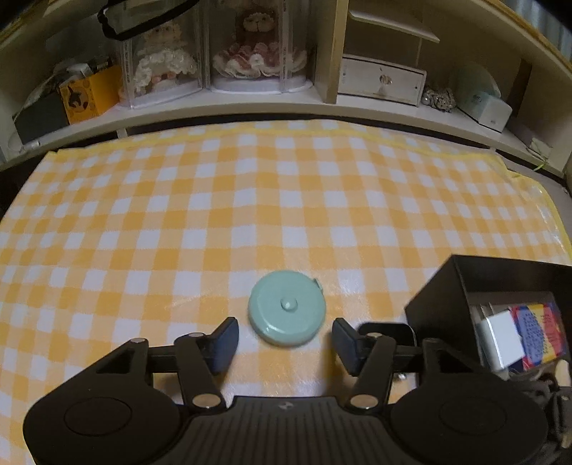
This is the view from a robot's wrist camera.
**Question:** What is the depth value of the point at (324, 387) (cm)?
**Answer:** 14.6 cm

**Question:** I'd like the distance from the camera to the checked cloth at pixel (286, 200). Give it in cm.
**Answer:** 22.2 cm

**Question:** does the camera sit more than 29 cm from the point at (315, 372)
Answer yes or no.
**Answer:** no

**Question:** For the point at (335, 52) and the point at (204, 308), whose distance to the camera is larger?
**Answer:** the point at (335, 52)

